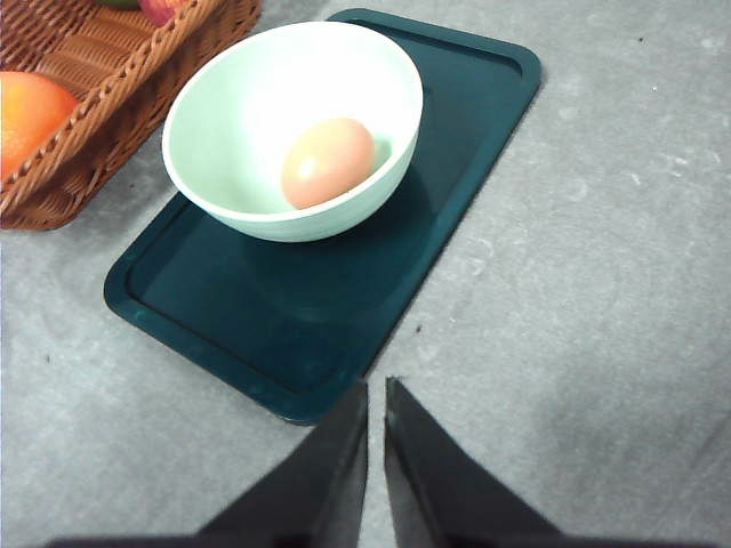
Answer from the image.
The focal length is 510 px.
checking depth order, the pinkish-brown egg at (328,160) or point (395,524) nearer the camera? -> Point (395,524).
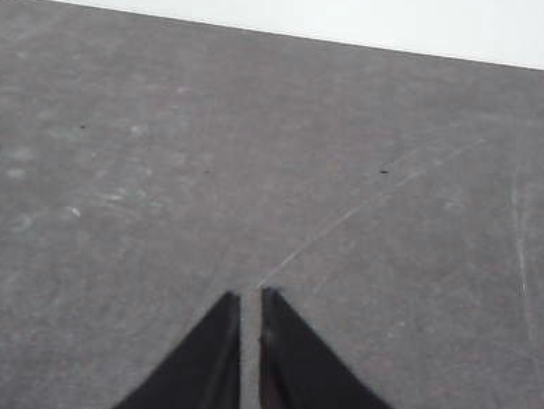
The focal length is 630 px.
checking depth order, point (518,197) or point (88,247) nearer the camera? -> Point (88,247).
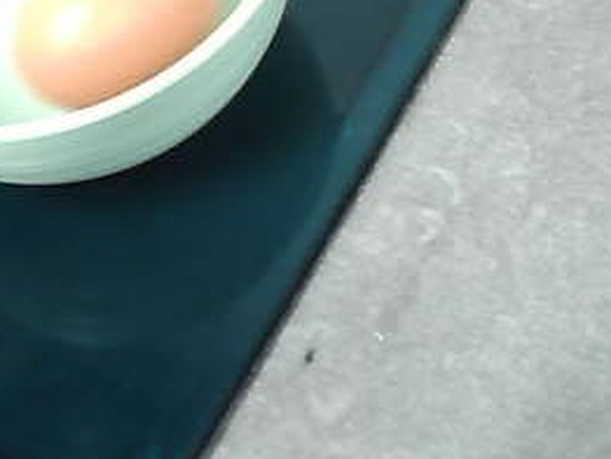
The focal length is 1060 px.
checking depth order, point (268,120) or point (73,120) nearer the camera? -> Point (73,120).
